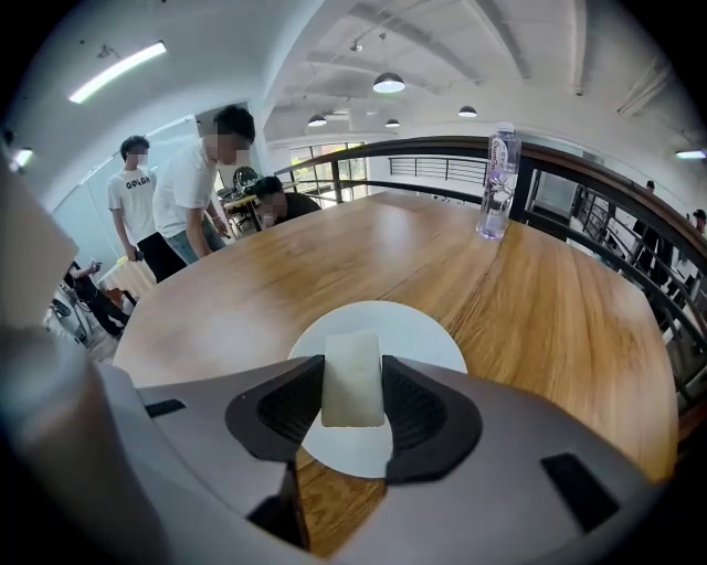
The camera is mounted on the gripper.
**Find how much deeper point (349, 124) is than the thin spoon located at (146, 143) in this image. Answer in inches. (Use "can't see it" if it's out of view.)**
can't see it

**Please compare point (375, 377) and the round white plate and say which is nearer to the camera. (Use "can't see it" if it's out of view.)**
Point (375, 377).

